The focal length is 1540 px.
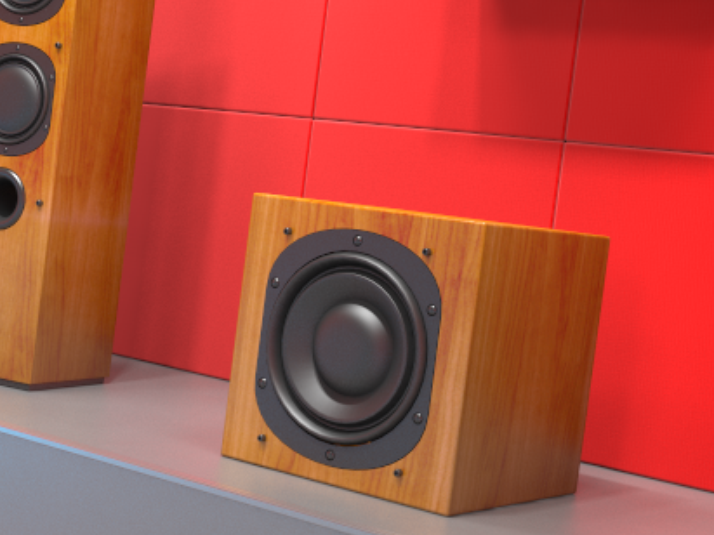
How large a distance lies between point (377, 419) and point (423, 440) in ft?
0.25

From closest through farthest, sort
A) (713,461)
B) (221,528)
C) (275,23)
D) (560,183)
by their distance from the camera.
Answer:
(221,528)
(713,461)
(560,183)
(275,23)

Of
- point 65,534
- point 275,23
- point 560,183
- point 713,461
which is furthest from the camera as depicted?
point 275,23

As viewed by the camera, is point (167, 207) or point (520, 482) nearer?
point (520, 482)

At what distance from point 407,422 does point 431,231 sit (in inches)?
9.4

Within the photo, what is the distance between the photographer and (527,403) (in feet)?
6.61

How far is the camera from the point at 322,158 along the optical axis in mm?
2758

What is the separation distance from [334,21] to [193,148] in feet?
1.27

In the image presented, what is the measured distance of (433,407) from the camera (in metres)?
1.90

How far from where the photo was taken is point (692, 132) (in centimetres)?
238

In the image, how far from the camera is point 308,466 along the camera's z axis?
2.00 metres

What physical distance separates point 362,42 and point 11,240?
2.38 feet

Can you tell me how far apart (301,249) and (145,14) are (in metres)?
0.73

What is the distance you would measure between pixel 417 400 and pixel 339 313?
0.52 feet

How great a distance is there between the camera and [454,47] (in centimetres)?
261

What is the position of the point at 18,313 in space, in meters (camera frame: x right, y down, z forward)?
(-0.54, 0.07, 2.42)

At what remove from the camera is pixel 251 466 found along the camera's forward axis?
204 centimetres

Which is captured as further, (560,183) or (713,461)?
(560,183)

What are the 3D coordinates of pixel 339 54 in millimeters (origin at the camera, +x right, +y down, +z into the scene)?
(-32, -379, 2745)

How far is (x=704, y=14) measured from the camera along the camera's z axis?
7.78 ft

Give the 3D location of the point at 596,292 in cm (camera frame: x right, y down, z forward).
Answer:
(33, 3, 214)

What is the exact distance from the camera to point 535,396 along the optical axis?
6.67 feet

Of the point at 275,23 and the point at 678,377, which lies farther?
the point at 275,23
